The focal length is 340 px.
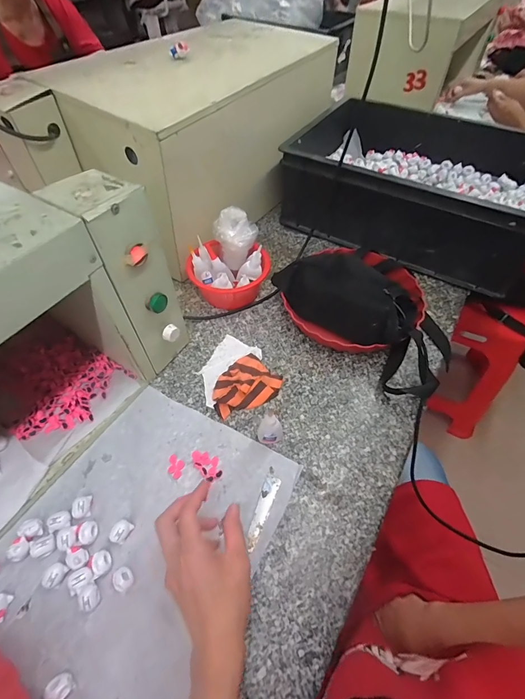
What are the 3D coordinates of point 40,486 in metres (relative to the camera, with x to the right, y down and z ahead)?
(-0.290, 0.180, 0.451)

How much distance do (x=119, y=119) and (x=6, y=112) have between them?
16.6 cm

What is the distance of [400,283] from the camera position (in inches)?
24.98

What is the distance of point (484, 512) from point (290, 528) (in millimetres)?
1044

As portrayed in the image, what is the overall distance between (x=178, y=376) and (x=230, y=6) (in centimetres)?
175.1

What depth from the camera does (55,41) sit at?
3.431ft

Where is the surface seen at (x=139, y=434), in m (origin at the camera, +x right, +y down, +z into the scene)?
(-0.181, 0.126, 0.509)

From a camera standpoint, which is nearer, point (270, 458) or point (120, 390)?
point (270, 458)

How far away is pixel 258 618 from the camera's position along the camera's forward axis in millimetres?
378

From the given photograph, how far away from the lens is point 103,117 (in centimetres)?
50.4

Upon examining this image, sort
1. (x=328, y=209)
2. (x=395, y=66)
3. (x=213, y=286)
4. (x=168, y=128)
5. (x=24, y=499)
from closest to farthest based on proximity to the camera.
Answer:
(x=24, y=499), (x=168, y=128), (x=213, y=286), (x=328, y=209), (x=395, y=66)

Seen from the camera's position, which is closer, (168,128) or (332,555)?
(332,555)

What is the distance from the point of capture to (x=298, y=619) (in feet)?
1.241

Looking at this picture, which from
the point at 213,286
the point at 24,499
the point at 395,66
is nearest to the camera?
the point at 24,499

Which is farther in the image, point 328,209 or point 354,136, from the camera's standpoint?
point 354,136

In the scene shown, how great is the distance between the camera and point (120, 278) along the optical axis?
16.15 inches

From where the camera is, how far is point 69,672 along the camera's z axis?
0.351m

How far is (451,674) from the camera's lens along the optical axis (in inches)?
8.52

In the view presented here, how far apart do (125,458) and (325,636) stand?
1.074ft

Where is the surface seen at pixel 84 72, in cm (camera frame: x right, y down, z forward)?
(-29.4, -46.0, 57.6)

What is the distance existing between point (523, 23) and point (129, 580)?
267.3cm

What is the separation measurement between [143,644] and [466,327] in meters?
1.045

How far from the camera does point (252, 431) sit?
512 mm
